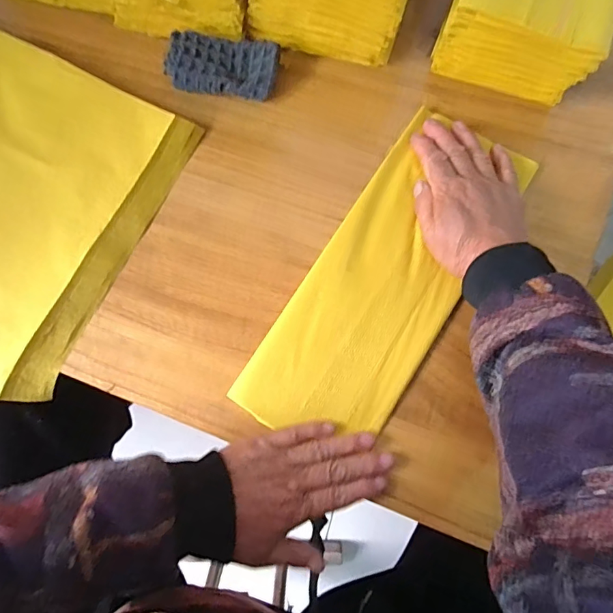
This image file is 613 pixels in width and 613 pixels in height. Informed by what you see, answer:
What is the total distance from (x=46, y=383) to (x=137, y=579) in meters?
0.259

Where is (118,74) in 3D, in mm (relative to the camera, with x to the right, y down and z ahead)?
(-191, -236, 460)

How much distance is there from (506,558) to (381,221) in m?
0.264

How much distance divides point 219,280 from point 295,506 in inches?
7.89

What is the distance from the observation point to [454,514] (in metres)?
0.357

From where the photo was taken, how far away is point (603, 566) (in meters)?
0.203

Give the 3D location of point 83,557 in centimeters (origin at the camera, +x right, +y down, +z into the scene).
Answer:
(-13.3, 15.0, 27.0)

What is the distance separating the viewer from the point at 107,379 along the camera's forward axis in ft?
1.306

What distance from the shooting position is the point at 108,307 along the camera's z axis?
0.411 m

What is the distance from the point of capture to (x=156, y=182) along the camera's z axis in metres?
0.425

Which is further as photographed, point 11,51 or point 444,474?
point 11,51

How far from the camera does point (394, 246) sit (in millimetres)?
395

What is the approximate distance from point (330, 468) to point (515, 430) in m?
0.142

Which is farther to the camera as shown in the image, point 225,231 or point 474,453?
point 225,231

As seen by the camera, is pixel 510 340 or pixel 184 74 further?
pixel 184 74

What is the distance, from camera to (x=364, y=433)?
1.202 ft

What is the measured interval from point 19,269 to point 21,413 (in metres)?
0.131

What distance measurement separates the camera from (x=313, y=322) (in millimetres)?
385

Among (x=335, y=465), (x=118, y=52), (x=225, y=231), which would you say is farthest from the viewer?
(x=118, y=52)

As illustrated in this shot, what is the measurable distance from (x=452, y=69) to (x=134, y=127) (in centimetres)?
29.9

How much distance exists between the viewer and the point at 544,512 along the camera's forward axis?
9.60 inches

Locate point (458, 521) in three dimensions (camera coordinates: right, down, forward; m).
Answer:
(0.119, 0.168, 0.355)

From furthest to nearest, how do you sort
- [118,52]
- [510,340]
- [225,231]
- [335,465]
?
[118,52]
[225,231]
[335,465]
[510,340]
